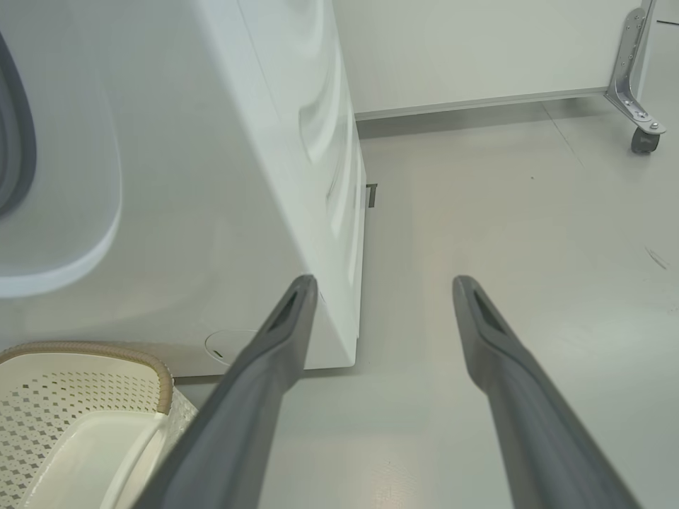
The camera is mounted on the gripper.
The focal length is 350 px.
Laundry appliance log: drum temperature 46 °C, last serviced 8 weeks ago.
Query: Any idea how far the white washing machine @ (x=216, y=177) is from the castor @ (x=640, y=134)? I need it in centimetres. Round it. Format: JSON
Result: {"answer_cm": 77}
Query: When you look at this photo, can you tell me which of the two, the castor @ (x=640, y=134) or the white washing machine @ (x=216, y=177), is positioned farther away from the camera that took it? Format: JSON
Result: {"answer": "castor"}
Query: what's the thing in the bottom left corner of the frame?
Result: It's a cream plastic basket with a tan rim and small holes in its side.
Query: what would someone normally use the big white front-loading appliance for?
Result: It's normally used for doing laundry.
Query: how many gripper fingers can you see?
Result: Two fingers.
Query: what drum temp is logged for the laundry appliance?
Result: 46 °C
